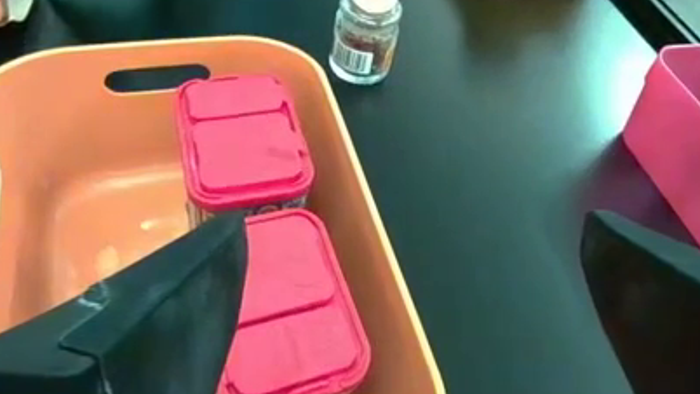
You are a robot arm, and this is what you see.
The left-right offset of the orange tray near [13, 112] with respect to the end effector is 162 millimetres to the left.
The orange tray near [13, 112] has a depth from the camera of 234 millimetres.
